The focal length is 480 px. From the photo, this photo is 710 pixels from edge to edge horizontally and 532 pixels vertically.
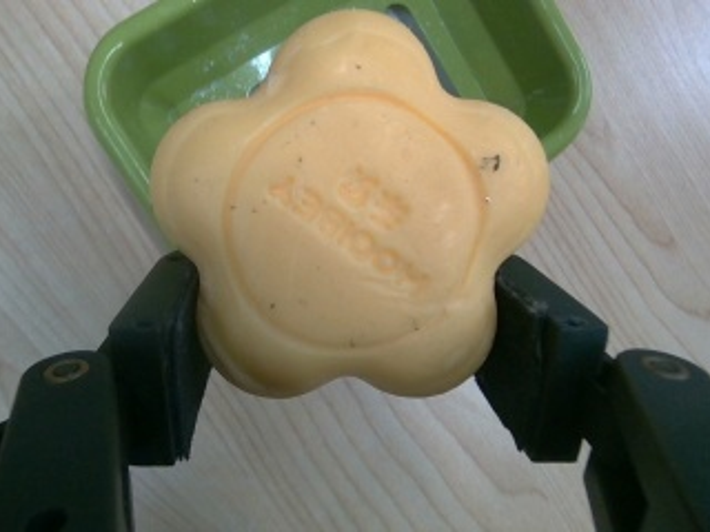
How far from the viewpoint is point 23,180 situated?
0.146 metres

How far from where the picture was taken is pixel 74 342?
0.498ft

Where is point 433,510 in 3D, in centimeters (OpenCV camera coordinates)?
(2.8, 8.9, 17.8)

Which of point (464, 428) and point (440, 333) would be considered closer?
point (440, 333)

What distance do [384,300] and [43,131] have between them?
0.139 m

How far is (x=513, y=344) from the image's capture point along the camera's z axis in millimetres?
79

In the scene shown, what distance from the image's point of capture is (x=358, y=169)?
0.064 metres

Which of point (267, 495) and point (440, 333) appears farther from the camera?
point (267, 495)

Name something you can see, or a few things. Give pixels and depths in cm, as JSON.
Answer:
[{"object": "flower-shaped yellow-orange soap bar", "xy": [349, 202], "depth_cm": 6.5}]

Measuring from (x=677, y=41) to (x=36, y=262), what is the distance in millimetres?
240

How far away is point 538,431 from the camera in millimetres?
76

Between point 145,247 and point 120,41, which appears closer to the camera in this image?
point 120,41

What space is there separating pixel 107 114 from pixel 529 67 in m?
0.117

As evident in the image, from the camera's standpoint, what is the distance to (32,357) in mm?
149

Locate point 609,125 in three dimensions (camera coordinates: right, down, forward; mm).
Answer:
(92, -52, 185)

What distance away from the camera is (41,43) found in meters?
0.145

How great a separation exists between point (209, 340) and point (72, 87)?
0.120m

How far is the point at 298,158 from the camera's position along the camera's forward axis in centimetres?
6.4
